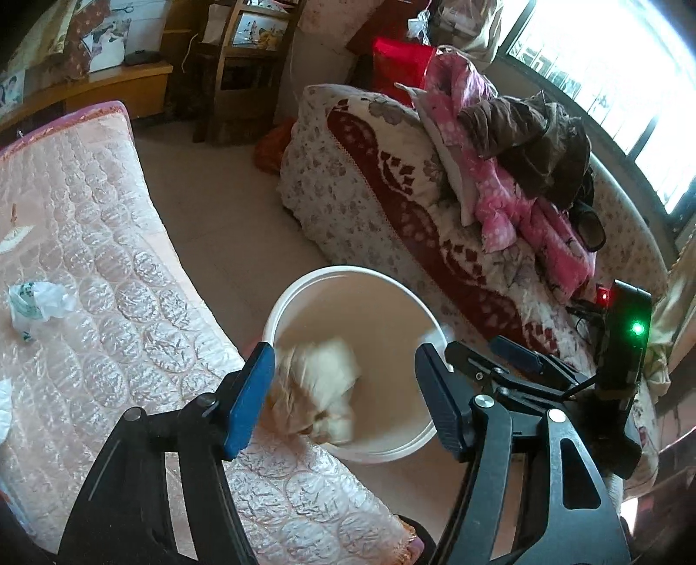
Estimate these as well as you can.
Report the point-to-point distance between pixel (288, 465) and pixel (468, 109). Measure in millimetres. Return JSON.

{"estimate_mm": 656}

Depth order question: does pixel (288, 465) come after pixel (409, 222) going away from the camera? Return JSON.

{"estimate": false}

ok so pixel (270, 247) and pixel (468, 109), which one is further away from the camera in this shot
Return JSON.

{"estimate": "pixel (270, 247)"}

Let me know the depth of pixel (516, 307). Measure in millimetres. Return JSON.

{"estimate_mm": 472}

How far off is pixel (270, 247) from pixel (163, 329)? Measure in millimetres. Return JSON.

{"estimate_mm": 707}

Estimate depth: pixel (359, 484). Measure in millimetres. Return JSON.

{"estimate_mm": 151}

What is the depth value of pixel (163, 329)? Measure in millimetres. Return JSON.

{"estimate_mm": 155}

